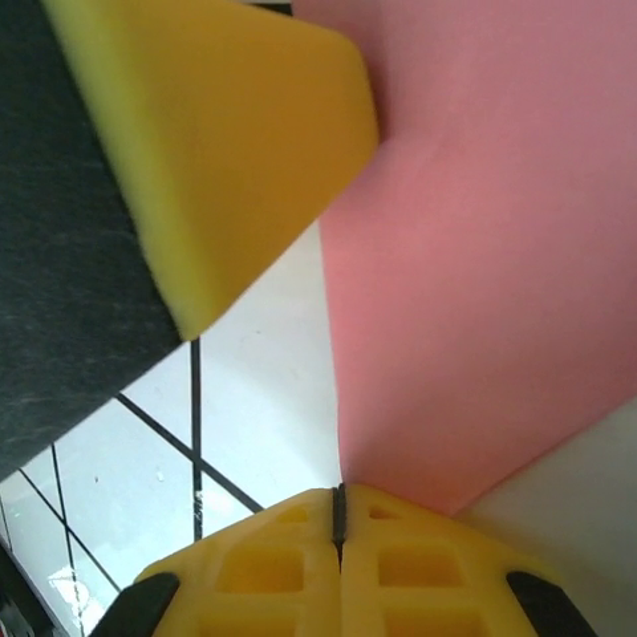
Input: how much the gripper must go left-right, up-down and front-back for touching the paper near x=527, y=239?
A: right 0.9 inches; up 2.1 inches; back 0.2 inches
B: left 0.9 inches; down 2.1 inches; back 0.2 inches
C: left 0.9 inches; up 2.1 inches; back 0.2 inches
D: right 0.9 inches; down 2.1 inches; back 0.2 inches
Output: A
